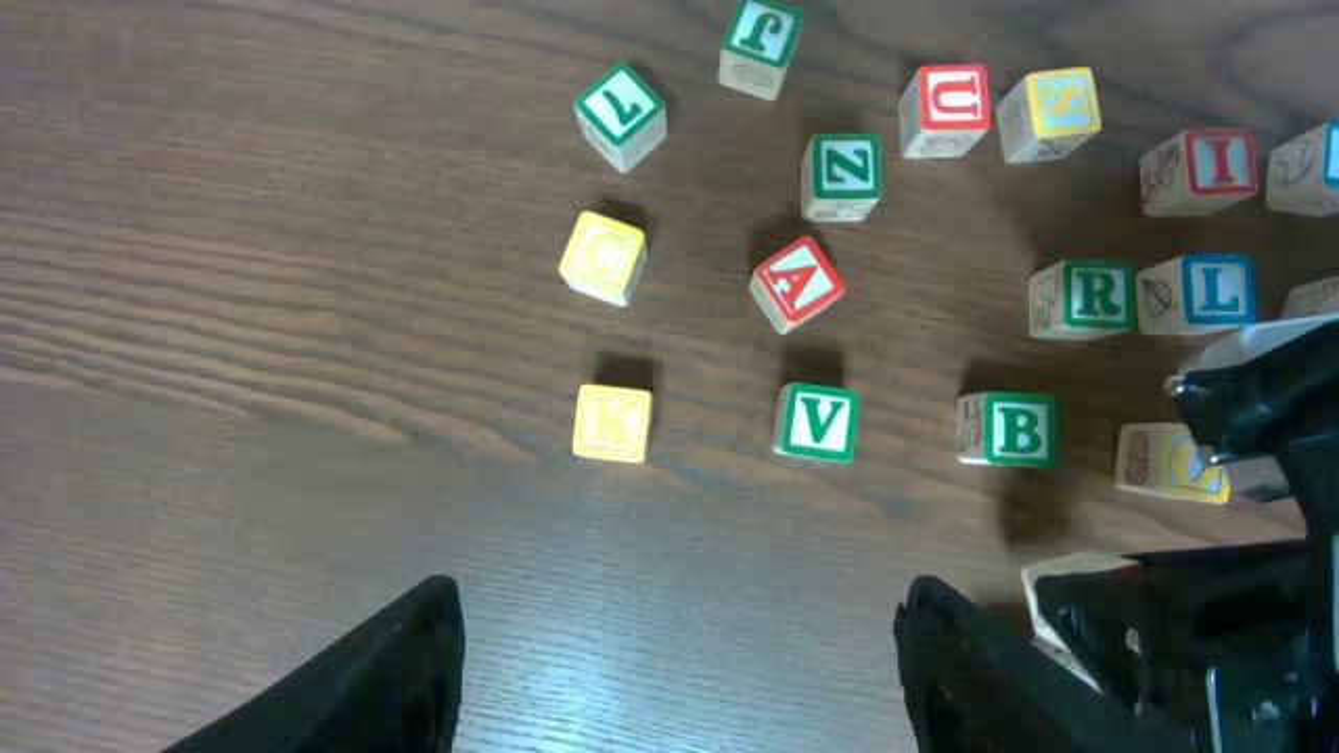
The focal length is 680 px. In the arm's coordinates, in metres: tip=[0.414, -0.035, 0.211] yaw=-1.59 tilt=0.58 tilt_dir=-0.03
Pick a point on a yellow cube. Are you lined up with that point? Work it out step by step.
Yellow cube: pixel (611, 431)
Going straight down, the gripper lands at: (666, 510)
Error right in the image ≈ -0.023 m
Error up in the image ≈ 0.035 m
Image right, in the arm's axes = (cos(yaw), sin(yaw)) = (cos(-1.59), sin(-1.59)) = (-0.019, -1.000)
Image up, in the arm's axes = (-sin(yaw), cos(yaw)) = (1.000, -0.019)
Move = error right × image right + error up × image up = -0.023 × (-0.019, -1.000) + 0.035 × (1.000, -0.019) = (0.035, 0.022) m
Goal = tip + move = (0.414, -0.035) + (0.035, 0.022) = (0.449, -0.013) m
Length of the move = √(0.035² + 0.022²) = 0.041 m
Lined up (within 0.02 m)? 0.041 ≥ 0.02, so no
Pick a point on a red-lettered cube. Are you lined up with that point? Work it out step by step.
Red-lettered cube: pixel (798, 285)
Going straight down, the gripper lands at: (666, 510)
Error right in the image ≈ 0.055 m
Error up in the image ≈ 0.097 m
Image right, in the arm's axes = (cos(yaw), sin(yaw)) = (cos(-1.59), sin(-1.59)) = (-0.019, -1.000)
Image up, in the arm's axes = (-sin(yaw), cos(yaw)) = (1.000, -0.019)
Move = error right × image right + error up × image up = 0.055 × (-0.019, -1.000) + 0.097 × (1.000, -0.019) = (0.096, -0.057) m
Goal = tip + move = (0.414, -0.035) + (0.096, -0.057) = (0.510, -0.092) m
Length of the move = √(0.096² + (-0.057)²) = 0.112 m
Lined up (within 0.02 m)? 0.112 ≥ 0.02, so no
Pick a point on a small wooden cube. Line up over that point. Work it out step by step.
Small wooden cube: pixel (1049, 113)
Going straight down, the gripper lands at: (666, 510)
Error right in the image ≈ 0.166 m
Error up in the image ≈ 0.174 m
Image right, in the arm's axes = (cos(yaw), sin(yaw)) = (cos(-1.59), sin(-1.59)) = (-0.019, -1.000)
Image up, in the arm's axes = (-sin(yaw), cos(yaw)) = (1.000, -0.019)
Move = error right × image right + error up × image up = 0.166 × (-0.019, -1.000) + 0.174 × (1.000, -0.019) = (0.171, -0.169) m
Goal = tip + move = (0.414, -0.035) + (0.171, -0.169) = (0.585, -0.204) m
Length of the move = √(0.171² + (-0.169)²) = 0.240 m
Already lined up (within 0.02 m)? 0.240 ≥ 0.02, so no
